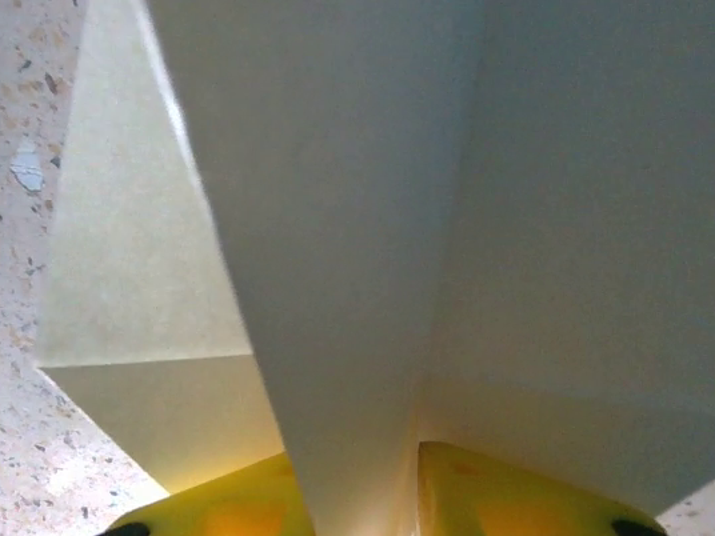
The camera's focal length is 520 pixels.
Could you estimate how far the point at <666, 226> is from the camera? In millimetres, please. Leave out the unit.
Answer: 74
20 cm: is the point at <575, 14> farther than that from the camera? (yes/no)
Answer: No.
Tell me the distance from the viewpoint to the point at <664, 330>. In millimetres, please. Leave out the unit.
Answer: 77
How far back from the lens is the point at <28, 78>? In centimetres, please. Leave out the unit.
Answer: 10.1
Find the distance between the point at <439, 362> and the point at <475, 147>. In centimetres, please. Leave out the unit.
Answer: 3.6
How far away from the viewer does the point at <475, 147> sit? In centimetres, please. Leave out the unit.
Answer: 7.8
